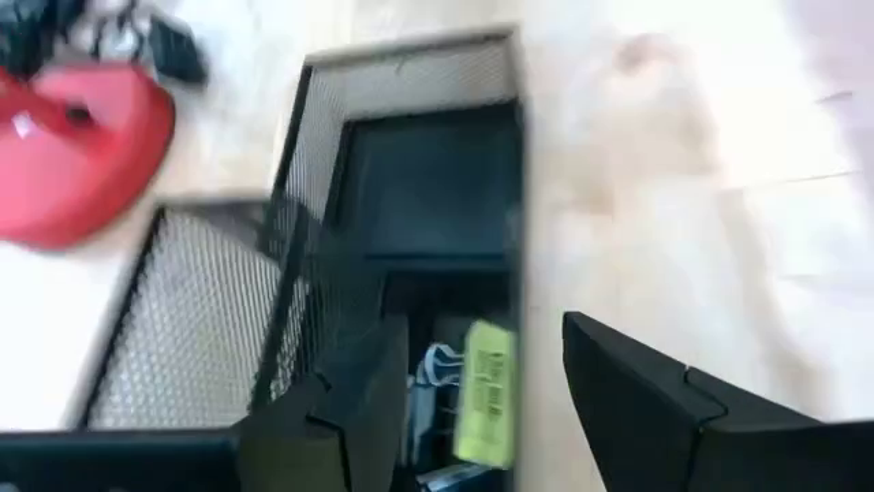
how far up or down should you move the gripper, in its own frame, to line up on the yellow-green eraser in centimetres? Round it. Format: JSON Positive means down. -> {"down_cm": 5}
